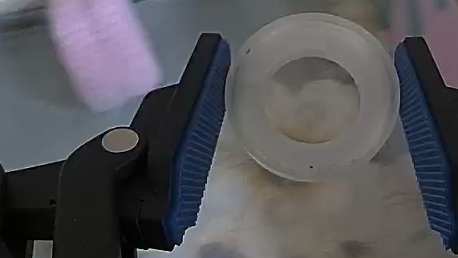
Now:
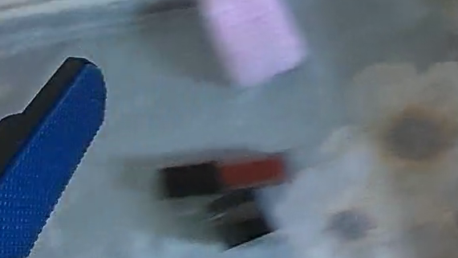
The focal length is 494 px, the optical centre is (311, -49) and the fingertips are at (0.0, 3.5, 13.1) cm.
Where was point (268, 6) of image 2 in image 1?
[120, 23]
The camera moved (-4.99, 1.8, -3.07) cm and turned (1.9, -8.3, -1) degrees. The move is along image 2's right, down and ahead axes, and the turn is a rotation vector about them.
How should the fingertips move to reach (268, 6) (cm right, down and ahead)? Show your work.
In image 1: (120, 23)
Lens distortion: too large to triangulate
Depth by eye ≈ 34.1 cm
Right of the camera = (x - centre x) * depth / focal length = (268 - 311) * 34.1 / 494 = -3.0 cm
Down from the camera = (y - centre y) * depth / focal length = (6 - (-49)) * 34.1 / 494 = 3.8 cm
Offset = (right, down, depth) - fingertips = (-3.0, 3.8, 34.1) - (0.0, 3.5, 13.1) = (-3.0, 0.3, 21.0) cm
Would closing now pinch that exact spot? no
